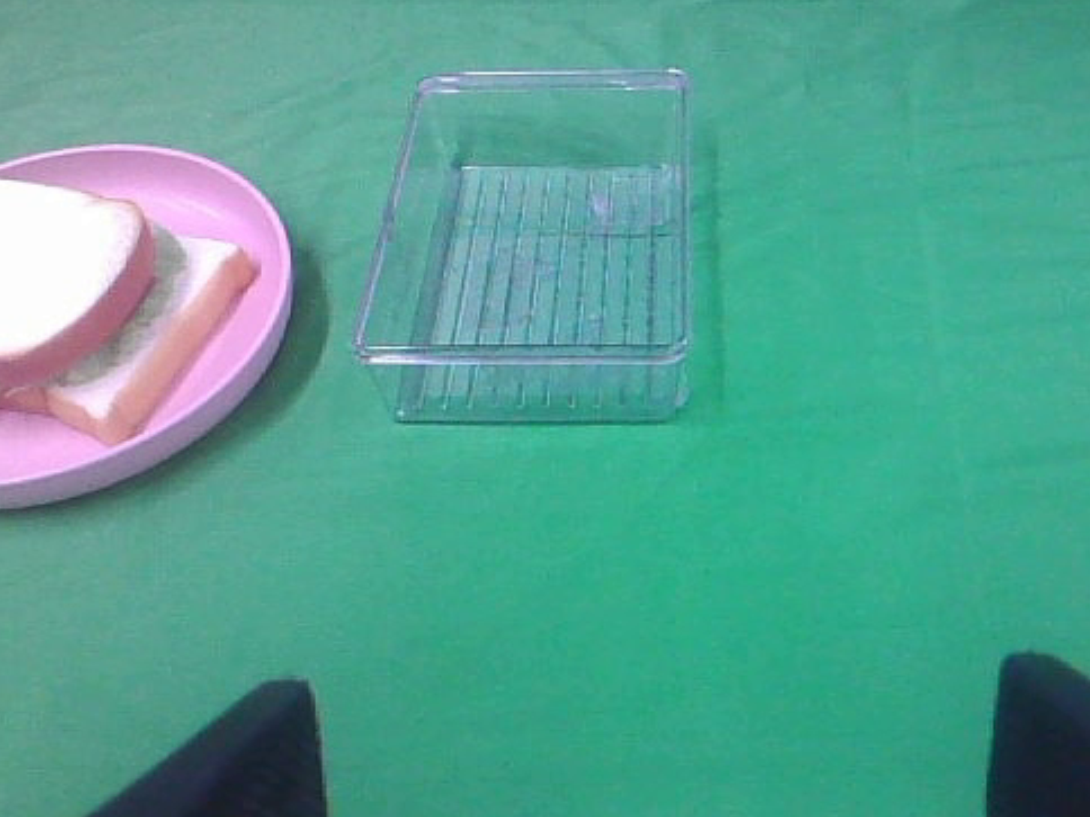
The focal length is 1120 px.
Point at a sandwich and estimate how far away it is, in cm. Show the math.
Pixel: (66, 309)
Edges: (54, 417), (92, 195)
Span in the image = sqrt((92 - 54)^2 + (417 - 195)^2) = 225 px
Physical span ≈ 9.6 cm
Distance = focal length * physical span / span in the image = 1120 * 9.6 / 225 = 47.8 cm
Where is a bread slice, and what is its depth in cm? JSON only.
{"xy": [37, 268], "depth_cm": 45.8}
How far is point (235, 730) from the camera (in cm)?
10.2
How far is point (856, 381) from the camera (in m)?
0.475
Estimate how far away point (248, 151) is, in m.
0.589
